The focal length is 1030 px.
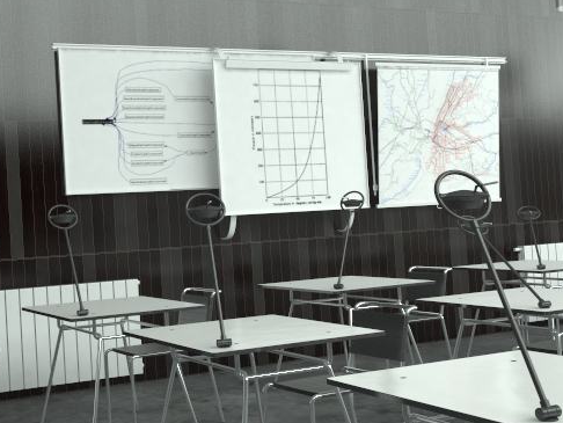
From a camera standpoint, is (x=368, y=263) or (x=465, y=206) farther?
(x=368, y=263)

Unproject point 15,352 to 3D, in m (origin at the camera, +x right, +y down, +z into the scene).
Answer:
(-1.65, 0.88, 6.46)

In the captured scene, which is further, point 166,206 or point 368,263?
point 368,263

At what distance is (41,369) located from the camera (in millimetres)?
6540

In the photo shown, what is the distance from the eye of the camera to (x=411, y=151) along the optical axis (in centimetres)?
789

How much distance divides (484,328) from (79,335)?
338 cm

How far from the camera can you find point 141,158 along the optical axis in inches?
272

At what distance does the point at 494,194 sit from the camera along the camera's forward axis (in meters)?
8.31

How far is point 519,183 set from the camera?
8.53 metres

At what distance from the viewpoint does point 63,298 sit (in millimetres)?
6605

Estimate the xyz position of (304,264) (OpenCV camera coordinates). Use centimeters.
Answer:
(17, 39, 754)

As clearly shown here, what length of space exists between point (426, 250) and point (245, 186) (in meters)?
1.78

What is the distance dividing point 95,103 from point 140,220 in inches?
33.0

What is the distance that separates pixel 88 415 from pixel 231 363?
155 centimetres

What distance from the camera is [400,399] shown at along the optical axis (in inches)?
99.2

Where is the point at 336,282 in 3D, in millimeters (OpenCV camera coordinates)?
(333, 426, 6223)

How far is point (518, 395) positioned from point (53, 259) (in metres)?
4.67

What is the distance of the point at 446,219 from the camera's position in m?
8.16

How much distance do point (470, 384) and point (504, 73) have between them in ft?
20.4

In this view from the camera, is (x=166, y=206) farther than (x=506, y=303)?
Yes

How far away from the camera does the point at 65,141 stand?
6676 mm

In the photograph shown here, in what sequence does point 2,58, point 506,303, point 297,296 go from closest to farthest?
point 506,303
point 2,58
point 297,296

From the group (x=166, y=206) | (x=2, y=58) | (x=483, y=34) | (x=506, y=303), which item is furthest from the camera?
(x=483, y=34)
